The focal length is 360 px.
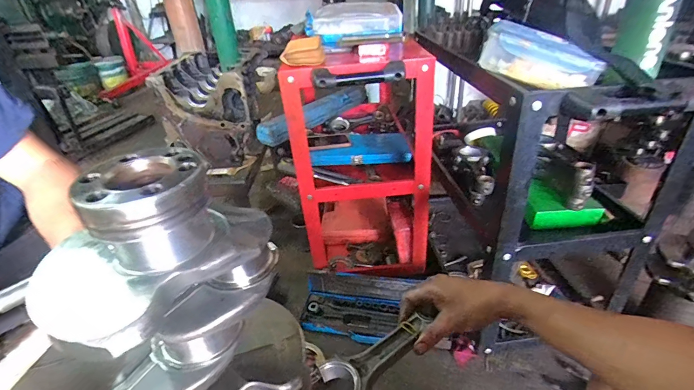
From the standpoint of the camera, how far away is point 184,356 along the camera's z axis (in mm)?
293

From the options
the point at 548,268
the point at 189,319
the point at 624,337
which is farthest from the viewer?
the point at 548,268

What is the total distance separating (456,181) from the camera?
0.942m

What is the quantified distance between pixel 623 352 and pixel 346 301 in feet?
2.608

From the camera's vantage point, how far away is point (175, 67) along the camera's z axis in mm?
1271

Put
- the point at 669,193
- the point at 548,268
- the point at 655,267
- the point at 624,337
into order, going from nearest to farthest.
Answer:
the point at 624,337 → the point at 669,193 → the point at 655,267 → the point at 548,268

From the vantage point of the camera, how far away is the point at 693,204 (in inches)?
29.06

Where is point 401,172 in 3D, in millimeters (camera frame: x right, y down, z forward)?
(161, -67, 1053)

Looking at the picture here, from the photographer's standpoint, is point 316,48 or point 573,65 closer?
point 573,65

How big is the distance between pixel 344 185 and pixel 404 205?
0.209 meters

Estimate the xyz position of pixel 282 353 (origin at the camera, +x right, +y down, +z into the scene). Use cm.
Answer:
(-6.3, 15.4, 34.5)

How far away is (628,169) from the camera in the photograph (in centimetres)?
122.8

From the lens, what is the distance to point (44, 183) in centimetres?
57.2

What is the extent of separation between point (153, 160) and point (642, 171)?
1.453 m

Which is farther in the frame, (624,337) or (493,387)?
(493,387)

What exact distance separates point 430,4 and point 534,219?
1309mm

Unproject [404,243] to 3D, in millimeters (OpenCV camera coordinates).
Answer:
(178, 150, 1103)

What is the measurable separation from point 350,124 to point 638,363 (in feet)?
3.700

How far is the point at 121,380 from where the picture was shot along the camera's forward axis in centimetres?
29.3

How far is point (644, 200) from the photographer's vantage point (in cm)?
126.7

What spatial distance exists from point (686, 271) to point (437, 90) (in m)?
1.493

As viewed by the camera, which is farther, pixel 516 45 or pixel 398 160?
pixel 398 160

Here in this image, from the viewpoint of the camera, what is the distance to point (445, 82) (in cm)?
196.2
